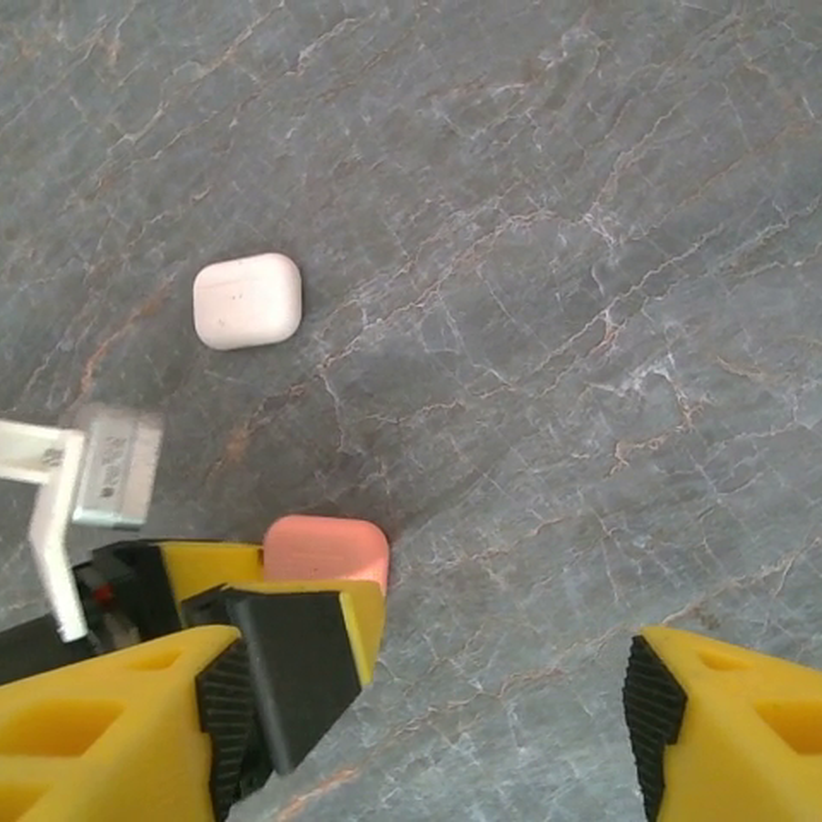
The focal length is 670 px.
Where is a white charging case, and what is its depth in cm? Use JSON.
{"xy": [249, 300], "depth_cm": 32.8}
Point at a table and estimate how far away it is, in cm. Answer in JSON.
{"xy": [651, 257], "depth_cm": 28.3}
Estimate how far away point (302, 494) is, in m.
0.333
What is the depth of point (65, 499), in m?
0.201
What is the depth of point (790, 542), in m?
0.256
